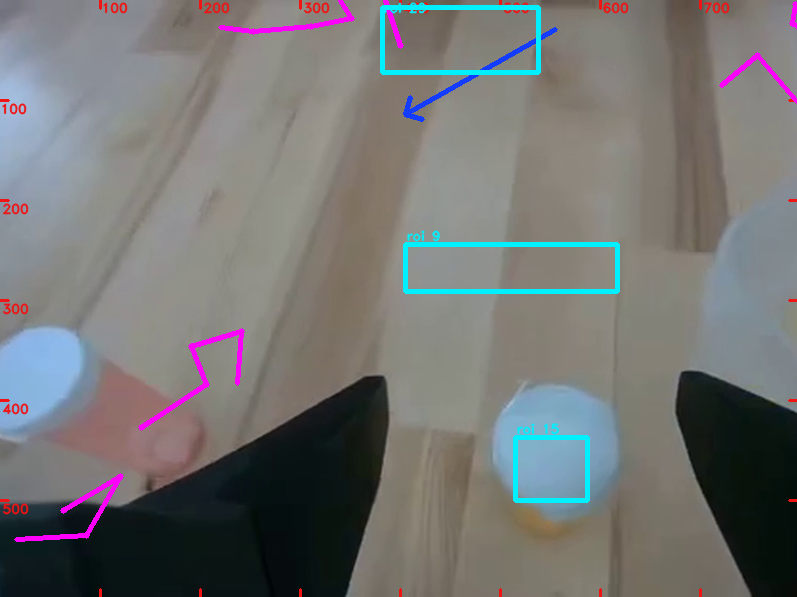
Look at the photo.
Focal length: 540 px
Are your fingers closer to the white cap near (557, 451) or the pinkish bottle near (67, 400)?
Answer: The white cap is the closer one.
